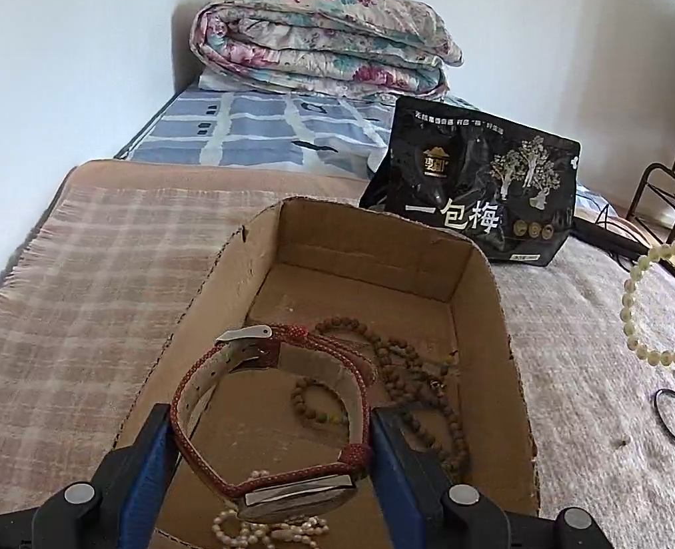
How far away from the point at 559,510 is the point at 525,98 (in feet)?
6.064

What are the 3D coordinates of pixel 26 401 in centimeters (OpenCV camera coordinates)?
(-18.8, 7.6, 18.9)

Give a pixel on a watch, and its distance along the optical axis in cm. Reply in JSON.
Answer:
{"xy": [300, 493], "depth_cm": 9.2}

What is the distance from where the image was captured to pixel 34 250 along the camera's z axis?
305 millimetres

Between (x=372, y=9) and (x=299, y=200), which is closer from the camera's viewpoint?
(x=299, y=200)

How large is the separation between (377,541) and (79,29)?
0.595 m

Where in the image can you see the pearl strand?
(266, 539)

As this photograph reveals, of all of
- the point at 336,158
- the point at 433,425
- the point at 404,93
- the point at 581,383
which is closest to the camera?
the point at 433,425

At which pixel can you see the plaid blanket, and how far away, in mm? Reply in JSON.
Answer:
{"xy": [53, 303], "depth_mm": 262}

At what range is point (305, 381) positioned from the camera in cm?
24.6

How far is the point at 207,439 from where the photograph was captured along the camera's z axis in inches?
7.91

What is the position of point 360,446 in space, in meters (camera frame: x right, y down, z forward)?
(0.007, 0.046, 0.104)

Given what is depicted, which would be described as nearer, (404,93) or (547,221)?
(547,221)

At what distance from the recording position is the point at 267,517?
3.68 inches

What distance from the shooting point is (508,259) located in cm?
42.2

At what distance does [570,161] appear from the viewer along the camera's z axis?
0.398m

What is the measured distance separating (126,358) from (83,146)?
0.373 m

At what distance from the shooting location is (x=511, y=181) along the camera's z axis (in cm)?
38.9

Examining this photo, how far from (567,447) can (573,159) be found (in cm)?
31.0

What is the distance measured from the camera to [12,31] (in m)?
0.239
